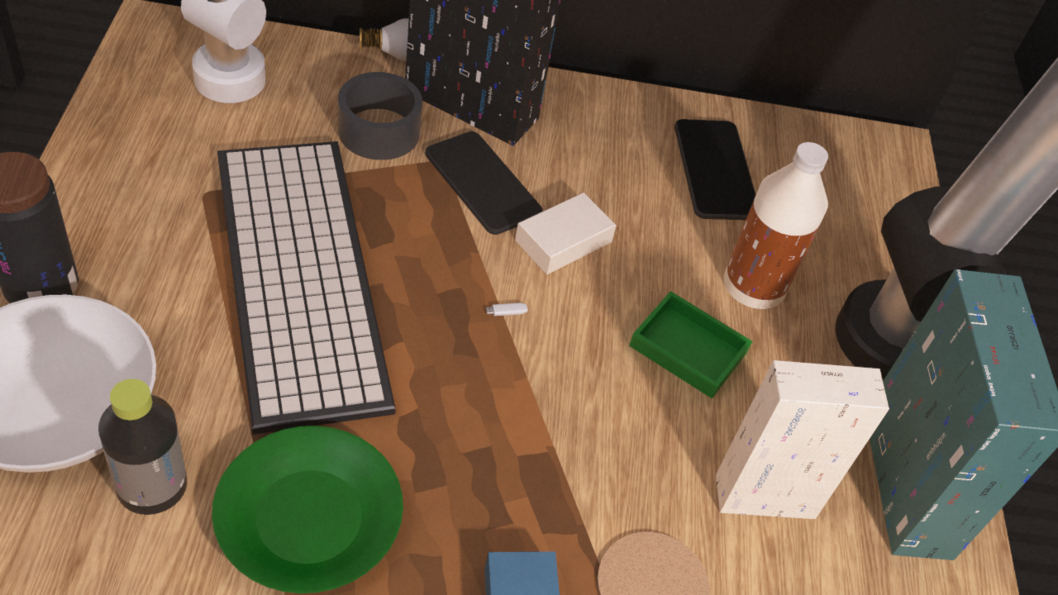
depth reading for the bottle at [142, 449]:
36 inches
which nearer the tray at [690, 344] or the plate at [307, 509]:
the plate
camera-to-bowl at [63, 377] distance:
41 inches
measured distance the surface at [608, 178] to the tray at [690, 344]:
10 inches
